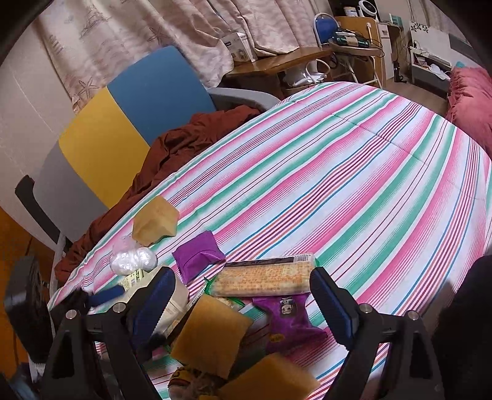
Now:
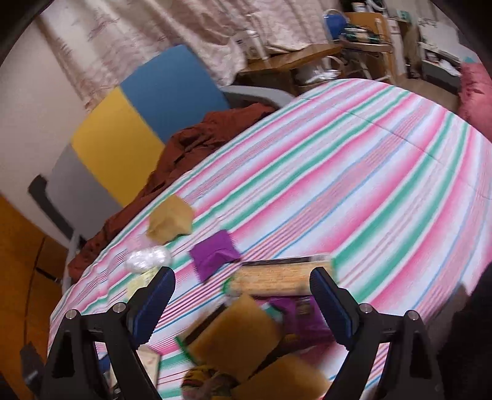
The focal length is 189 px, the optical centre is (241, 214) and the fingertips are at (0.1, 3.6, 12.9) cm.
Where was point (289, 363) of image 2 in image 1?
[276, 362]
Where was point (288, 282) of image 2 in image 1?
[272, 282]
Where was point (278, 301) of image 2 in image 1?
[262, 301]
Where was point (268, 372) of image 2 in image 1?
[254, 372]
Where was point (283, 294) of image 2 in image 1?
[267, 294]
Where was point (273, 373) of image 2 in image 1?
[259, 372]
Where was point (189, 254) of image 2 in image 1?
[174, 255]
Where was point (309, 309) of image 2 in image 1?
[291, 309]
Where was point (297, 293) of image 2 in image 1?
[280, 293]
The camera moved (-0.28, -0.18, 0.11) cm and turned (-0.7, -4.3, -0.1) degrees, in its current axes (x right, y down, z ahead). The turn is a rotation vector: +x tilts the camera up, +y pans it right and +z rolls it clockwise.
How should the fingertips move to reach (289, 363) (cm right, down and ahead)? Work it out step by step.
Same point in image 1: (276, 362)
Lens distortion: too large to triangulate
Depth by eye: about 11.6 cm
Right of the camera: about 3.9 cm
Down from the camera: about 12.3 cm
Offset = (right, down, depth) - fingertips = (3.9, 12.3, 11.6) - (0.1, 3.6, 12.9) = (3.8, 8.7, -1.3) cm
If I closed now, would that point be between the fingertips? no
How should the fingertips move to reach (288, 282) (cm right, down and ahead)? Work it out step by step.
Same point in image 1: (272, 282)
Lens distortion: small
Without the rotation = (272, 282) rotated by (0.7, 4.3, 0.1) degrees = (286, 280)
Disparity in x = 286 - 288 = -2 px, too small to triangulate
Depth by eye: about 15.5 cm
Right of the camera: about 4.1 cm
Down from the camera: about 5.9 cm
Offset = (right, down, depth) - fingertips = (4.1, 5.9, 15.5) - (0.1, 3.6, 12.9) = (4.0, 2.3, 2.6) cm
If I closed now, would that point be between the fingertips? no
